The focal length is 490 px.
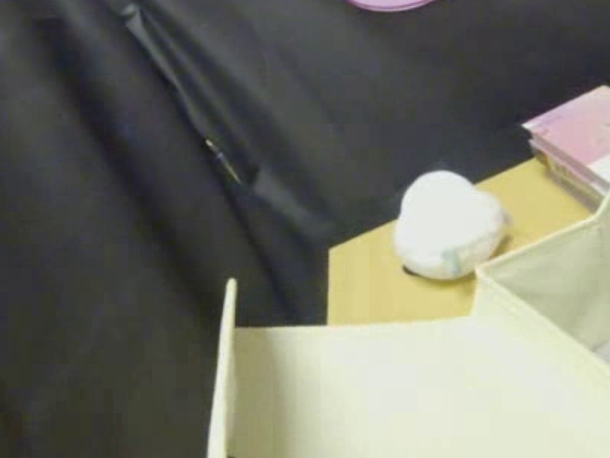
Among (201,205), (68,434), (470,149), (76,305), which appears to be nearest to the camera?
(68,434)

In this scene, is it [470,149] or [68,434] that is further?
[470,149]

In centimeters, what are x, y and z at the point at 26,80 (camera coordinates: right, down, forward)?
(-33.7, -22.6, 52.5)

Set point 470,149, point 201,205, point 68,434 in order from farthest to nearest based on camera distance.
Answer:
point 470,149 > point 201,205 > point 68,434

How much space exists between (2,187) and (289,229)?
23.66 inches

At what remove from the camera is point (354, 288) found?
0.754m

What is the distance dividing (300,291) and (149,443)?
0.515 m

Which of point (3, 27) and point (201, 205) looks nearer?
point (3, 27)

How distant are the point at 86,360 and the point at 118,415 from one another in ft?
0.268

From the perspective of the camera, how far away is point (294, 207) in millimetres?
991

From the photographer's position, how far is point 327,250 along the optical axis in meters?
1.021

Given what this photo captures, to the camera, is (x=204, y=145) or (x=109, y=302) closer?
(x=109, y=302)

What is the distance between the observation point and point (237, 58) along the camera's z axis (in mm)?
841

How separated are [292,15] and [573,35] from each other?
0.533 m

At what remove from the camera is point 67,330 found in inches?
18.87

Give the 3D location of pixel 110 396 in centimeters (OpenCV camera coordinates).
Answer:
(-21.4, 21.6, 49.2)

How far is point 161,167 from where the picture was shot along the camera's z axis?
28.21 inches

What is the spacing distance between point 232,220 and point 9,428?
0.523m

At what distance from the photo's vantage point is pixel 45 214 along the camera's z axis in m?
0.498

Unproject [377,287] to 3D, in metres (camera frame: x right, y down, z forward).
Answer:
(0.109, 0.096, 0.723)

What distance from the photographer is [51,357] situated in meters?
0.451

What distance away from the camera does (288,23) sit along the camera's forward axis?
821mm

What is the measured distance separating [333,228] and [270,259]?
0.170 m
